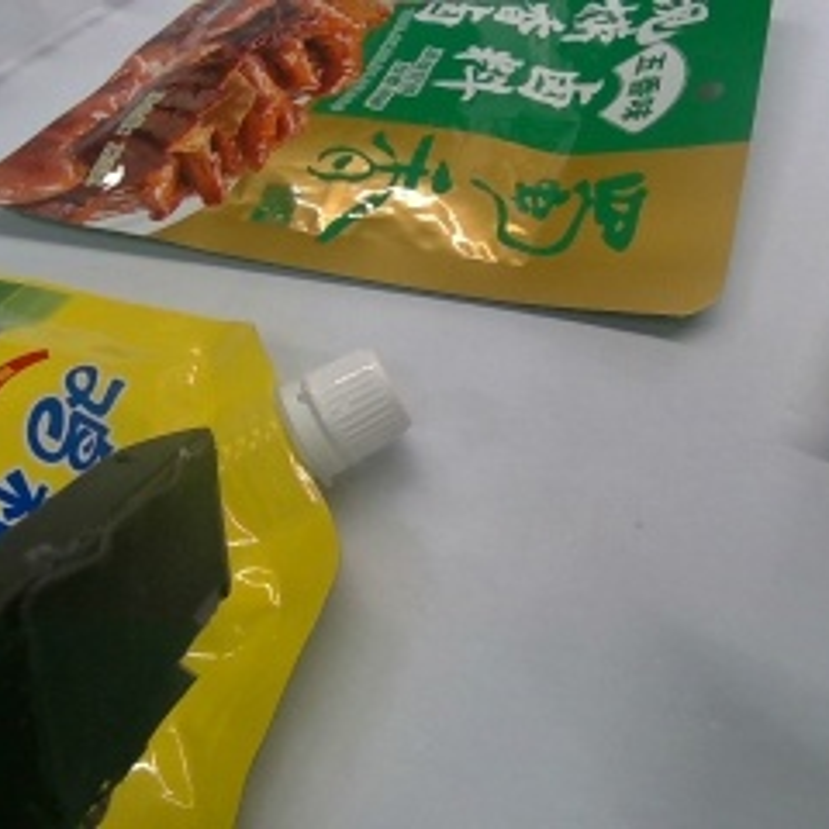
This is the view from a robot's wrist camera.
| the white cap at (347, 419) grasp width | 2.0cm |
